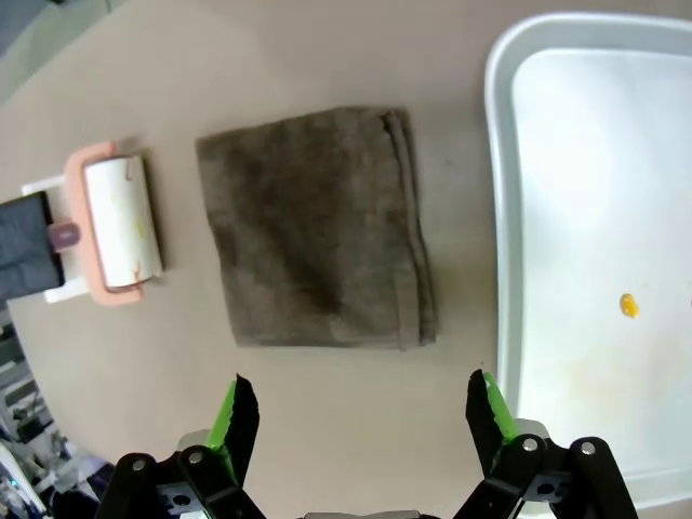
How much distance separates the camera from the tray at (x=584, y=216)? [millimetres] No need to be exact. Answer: Roughly 211 mm.
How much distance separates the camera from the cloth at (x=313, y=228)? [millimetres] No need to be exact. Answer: Roughly 264 mm.
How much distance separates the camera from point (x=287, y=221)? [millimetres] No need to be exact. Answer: Roughly 270 mm.
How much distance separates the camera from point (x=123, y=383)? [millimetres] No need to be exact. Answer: Roughly 420 mm.
